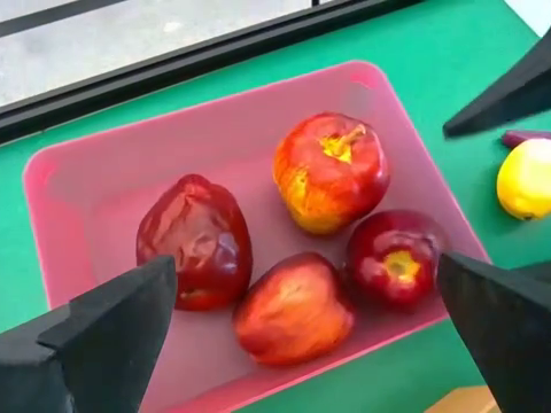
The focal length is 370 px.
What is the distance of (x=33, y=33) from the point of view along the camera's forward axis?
4.610 feet

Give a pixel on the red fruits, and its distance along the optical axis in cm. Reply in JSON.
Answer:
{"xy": [331, 172], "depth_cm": 22.8}

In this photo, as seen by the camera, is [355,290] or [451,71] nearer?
[355,290]

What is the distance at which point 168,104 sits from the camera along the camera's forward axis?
1.085ft

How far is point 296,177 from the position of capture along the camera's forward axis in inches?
9.29

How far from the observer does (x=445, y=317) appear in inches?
8.66

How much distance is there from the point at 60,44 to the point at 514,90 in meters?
1.63

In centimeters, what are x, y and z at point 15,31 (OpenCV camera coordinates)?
(-100.0, -67.3, 140.8)

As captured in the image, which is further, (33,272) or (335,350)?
(33,272)

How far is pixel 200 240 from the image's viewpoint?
221 millimetres

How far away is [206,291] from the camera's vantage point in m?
0.23

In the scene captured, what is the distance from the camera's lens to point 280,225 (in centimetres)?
29.9

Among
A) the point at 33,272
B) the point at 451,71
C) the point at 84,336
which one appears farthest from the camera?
the point at 451,71

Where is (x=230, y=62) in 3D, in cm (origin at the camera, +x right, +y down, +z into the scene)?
(-4.2, -13.4, 34.7)

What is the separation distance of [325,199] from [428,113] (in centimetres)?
18.1

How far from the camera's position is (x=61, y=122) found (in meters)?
0.32

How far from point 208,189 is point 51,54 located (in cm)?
149.5

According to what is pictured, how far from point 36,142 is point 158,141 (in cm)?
12.6
